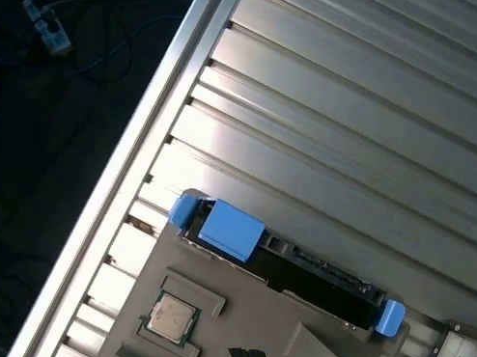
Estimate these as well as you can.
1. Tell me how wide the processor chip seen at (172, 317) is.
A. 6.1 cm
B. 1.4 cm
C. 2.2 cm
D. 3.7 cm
D.
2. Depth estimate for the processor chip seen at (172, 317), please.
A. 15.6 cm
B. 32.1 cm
B.
